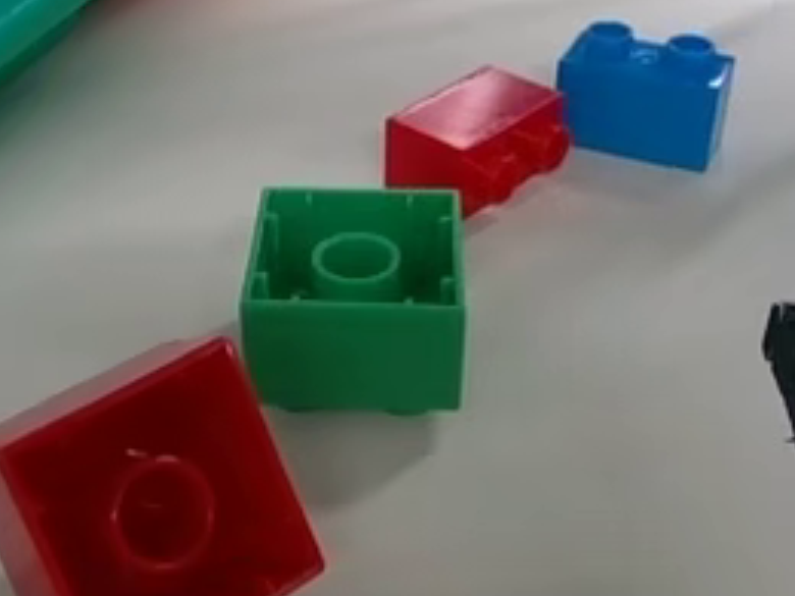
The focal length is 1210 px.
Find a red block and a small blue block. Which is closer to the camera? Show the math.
Red block: at (136, 499), depth ≈ 14.3 cm
Small blue block: at (643, 102), depth ≈ 24.1 cm
Compare the depths: 14.3 < 24.1
Closer: red block
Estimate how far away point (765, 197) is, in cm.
23.7
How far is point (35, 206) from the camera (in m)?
0.25
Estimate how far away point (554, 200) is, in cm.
23.9
